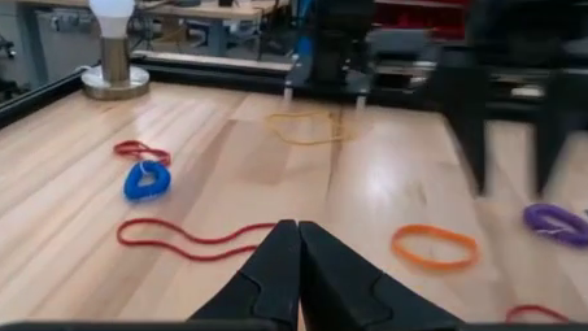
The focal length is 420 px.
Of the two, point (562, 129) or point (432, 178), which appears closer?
point (562, 129)

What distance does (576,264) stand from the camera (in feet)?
1.103

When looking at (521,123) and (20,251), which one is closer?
(20,251)

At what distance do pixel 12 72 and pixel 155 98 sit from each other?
292.4 centimetres

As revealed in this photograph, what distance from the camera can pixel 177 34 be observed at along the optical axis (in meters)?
3.476

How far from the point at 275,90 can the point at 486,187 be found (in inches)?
16.85

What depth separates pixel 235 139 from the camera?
49.4cm

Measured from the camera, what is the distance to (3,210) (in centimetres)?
33.2

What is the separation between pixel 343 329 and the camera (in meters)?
0.067

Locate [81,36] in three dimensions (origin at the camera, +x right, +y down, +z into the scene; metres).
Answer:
(-1.919, -1.160, 3.636)

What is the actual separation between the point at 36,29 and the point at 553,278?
283.0 cm

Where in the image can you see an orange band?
(432,245)

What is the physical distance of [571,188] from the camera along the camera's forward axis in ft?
1.471

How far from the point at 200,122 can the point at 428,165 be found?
0.278 metres

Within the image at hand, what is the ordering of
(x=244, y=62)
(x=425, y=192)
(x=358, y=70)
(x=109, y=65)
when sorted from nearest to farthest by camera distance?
1. (x=425, y=192)
2. (x=109, y=65)
3. (x=358, y=70)
4. (x=244, y=62)

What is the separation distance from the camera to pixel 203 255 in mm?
307

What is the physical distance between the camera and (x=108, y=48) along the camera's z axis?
1.879ft

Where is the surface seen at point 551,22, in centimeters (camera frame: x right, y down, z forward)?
(14.8, -8.2, 25.3)
